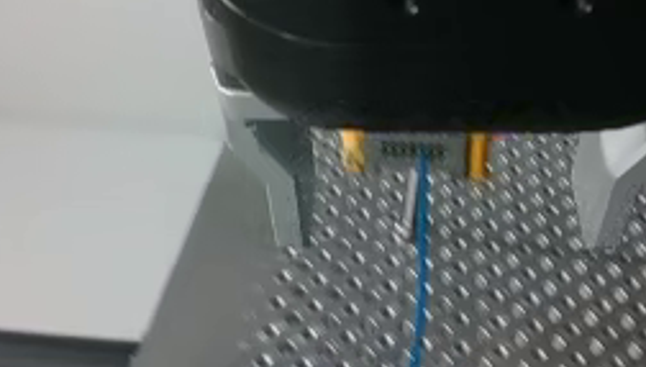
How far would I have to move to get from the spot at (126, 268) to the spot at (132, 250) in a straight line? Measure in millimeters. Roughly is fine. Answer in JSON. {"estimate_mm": 43}
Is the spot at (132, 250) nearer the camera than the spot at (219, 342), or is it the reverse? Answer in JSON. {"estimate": "spot at (219, 342)"}
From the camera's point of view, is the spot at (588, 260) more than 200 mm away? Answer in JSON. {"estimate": true}
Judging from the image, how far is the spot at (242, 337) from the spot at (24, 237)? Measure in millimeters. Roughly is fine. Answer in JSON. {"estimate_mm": 1142}
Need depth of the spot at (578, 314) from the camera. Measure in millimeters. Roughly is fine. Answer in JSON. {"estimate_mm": 419}
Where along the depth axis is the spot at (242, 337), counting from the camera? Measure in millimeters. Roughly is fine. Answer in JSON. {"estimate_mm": 404}
